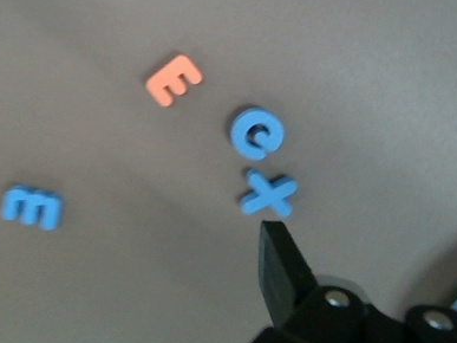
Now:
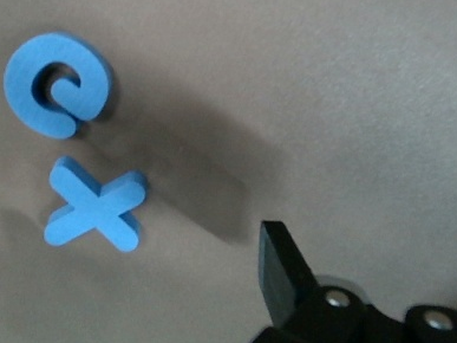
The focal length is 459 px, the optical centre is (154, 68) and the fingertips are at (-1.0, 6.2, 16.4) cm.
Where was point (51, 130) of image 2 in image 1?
[252, 156]
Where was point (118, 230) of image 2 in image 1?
[280, 206]
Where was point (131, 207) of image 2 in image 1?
[289, 194]
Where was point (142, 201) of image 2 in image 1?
[295, 191]
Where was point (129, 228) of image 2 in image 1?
[286, 205]
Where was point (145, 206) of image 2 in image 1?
[296, 194]
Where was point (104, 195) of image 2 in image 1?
[275, 188]
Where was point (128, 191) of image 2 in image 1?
[288, 186]
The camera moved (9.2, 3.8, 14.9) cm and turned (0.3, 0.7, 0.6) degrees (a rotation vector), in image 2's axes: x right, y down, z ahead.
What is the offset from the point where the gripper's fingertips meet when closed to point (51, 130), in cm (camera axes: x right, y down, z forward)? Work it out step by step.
Same point in image 1: (252, 156)
Lens distortion: small
With the camera's turn undone = (252, 156) rotated by (-0.3, -0.7, -0.6) degrees = (247, 157)
Parallax in x = 247 - 51 = 196 px
Pixels from centre = 247 - 154 = 93 px
Depth = (focal length × move right - pixels from centre × move ahead) / parallax = (459 × 9.2 - 93 × 14.9) / 196 = (4222.8 - 1385.7) / 196 = 2837.1 / 196 = 14.5 cm
Right of the camera = (x - centre x) × depth / focal length = (51 - 154) × 14.5 / 459 = -3.3 cm
Down from the camera = (y - centre y) × depth / focal length = (130 - 68) × 14.5 / 459 = 2.0 cm
Offset = (right, down, depth) - fingertips = (-3.3, 2.0, 14.5) - (-1.0, 6.2, 16.4) = (-2.3, -4.2, -1.9) cm
Would the fingertips close on that exact spot? no
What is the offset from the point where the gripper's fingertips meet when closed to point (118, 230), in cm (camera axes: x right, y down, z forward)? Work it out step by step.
Same point in image 1: (280, 206)
Lens distortion: small
With the camera's turn undone = (280, 206) rotated by (-0.3, -0.7, -0.6) degrees = (276, 207)
Parallax in x = 276 - 118 = 158 px
Pixels from centre = 276 - 154 = 122 px
Depth = (focal length × move right - pixels from centre × move ahead) / parallax = (459 × 9.2 - 122 × 14.9) / 158 = (4222.8 - 1817.8) / 158 = 2405 / 158 = 15.2 cm
Right of the camera = (x - centre x) × depth / focal length = (118 - 154) × 15.2 / 459 = -1.2 cm
Down from the camera = (y - centre y) × depth / focal length = (230 - 68) × 15.2 / 459 = 5.4 cm
Offset = (right, down, depth) - fingertips = (-1.2, 5.4, 15.2) - (-1.0, 6.2, 16.4) = (-0.2, -0.8, -1.2) cm
Would the fingertips close on that exact spot? yes
